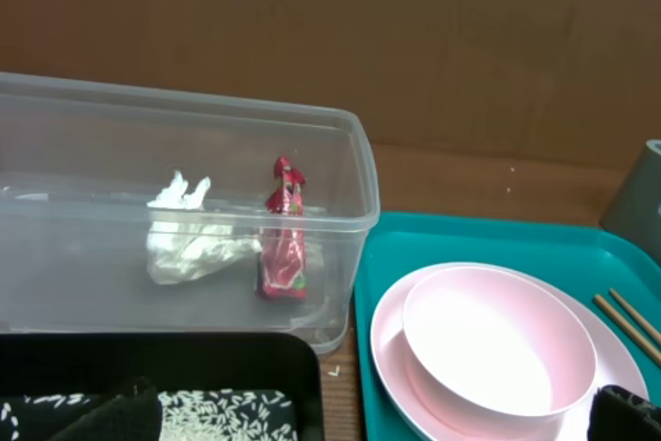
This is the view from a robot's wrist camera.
- Should the end effector go left or right so it's aligned with the teal tray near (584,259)?
- My answer: right.
- the depth at the teal tray, in millimeters?
- The depth is 450 millimetres.
